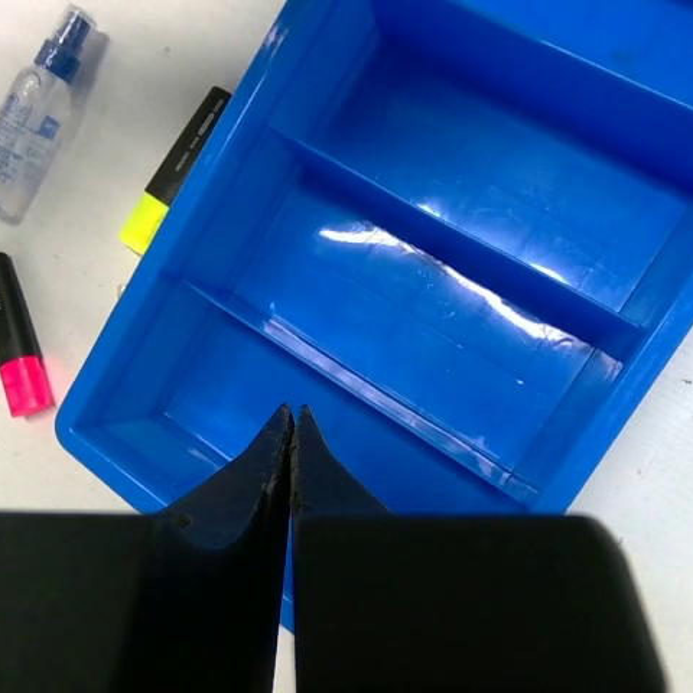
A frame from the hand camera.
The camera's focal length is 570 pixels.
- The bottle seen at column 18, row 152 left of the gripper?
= yes
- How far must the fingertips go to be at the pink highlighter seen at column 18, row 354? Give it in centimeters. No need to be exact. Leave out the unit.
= 27
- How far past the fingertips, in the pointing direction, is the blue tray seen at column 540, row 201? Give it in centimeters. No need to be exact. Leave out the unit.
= 16
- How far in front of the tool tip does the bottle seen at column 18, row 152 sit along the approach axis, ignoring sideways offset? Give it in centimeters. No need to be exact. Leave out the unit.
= 23
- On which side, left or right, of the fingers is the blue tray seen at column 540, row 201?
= right
